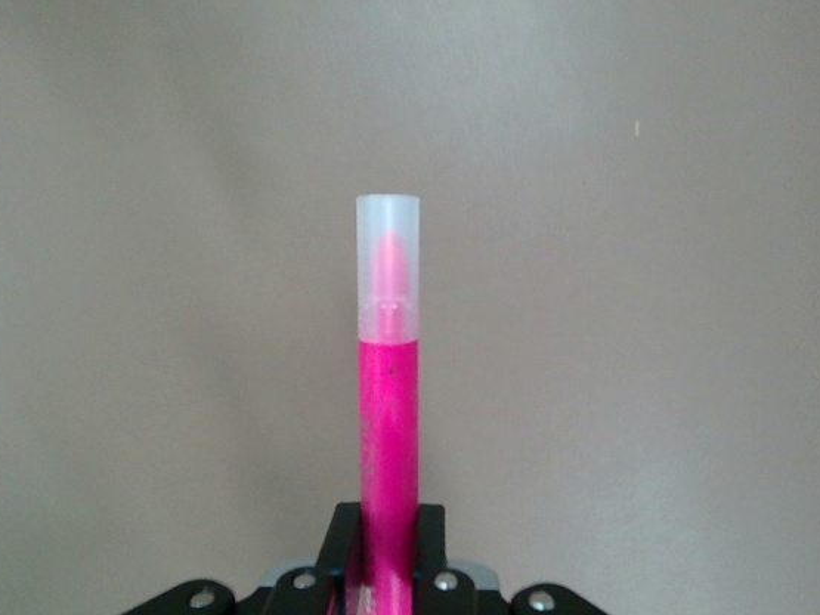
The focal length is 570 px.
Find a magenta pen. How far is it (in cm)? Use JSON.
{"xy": [389, 219], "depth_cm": 13.6}
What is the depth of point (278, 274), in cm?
36.4
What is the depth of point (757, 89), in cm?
34.5
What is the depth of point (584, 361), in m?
0.377
